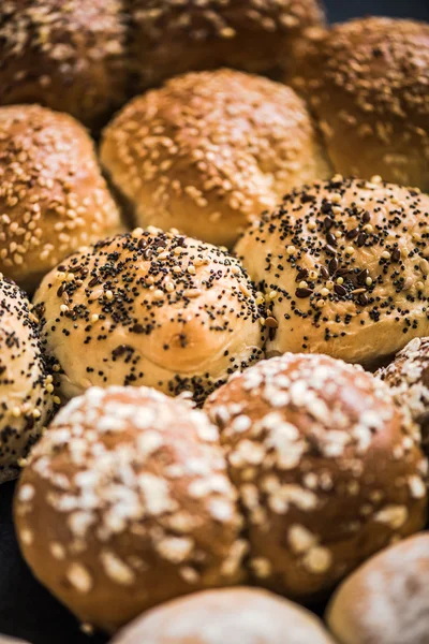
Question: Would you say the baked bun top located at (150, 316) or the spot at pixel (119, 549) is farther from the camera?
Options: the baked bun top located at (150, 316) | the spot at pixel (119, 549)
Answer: the baked bun top located at (150, 316)

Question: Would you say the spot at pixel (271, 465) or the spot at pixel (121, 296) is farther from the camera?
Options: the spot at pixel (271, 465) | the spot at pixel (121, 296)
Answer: the spot at pixel (121, 296)

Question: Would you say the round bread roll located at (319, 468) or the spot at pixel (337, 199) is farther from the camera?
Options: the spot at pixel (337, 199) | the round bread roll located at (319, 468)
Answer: the spot at pixel (337, 199)

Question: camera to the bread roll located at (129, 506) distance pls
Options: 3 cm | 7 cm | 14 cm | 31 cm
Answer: 31 cm

